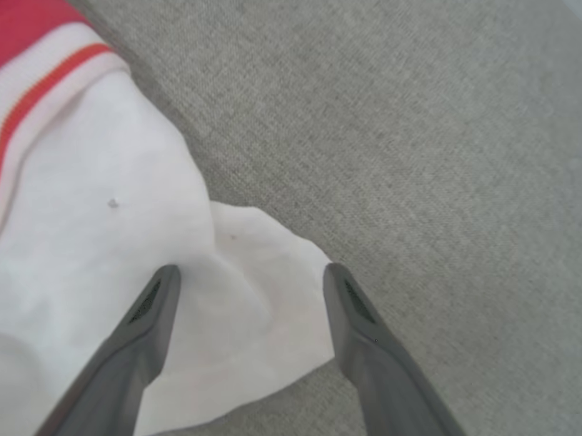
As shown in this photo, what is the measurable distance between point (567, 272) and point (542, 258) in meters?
0.019

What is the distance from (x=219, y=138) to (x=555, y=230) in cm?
17.8

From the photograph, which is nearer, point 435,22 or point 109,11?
point 109,11

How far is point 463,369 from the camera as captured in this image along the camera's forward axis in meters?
0.174

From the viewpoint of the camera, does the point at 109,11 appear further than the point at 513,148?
No

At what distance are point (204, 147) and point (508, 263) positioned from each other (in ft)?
0.511

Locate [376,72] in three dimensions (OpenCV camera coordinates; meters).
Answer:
(0.039, -0.067, 0.168)

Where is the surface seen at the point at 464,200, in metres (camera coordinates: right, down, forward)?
(0.081, -0.008, 0.179)

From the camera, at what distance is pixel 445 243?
17.4cm

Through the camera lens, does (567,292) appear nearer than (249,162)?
No

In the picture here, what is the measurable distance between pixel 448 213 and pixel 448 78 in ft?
0.219

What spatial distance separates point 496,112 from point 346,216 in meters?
0.100

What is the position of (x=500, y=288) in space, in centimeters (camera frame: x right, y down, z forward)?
(10.0, 3.4, 18.3)

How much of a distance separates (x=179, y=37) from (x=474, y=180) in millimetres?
150

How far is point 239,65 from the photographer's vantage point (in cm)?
14.5

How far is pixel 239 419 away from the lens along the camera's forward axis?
0.140 metres

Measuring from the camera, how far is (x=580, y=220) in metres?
0.204

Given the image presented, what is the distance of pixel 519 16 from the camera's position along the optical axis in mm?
202

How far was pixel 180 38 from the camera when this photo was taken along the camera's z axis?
0.138 m

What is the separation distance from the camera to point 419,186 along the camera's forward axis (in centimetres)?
17.1

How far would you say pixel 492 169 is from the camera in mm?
186
